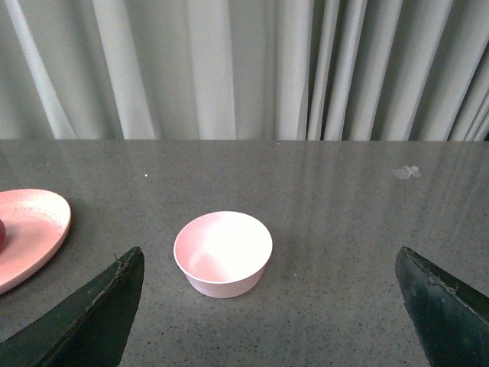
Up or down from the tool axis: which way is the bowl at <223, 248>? down
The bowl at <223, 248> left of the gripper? yes
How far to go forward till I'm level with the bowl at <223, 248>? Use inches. 9.8
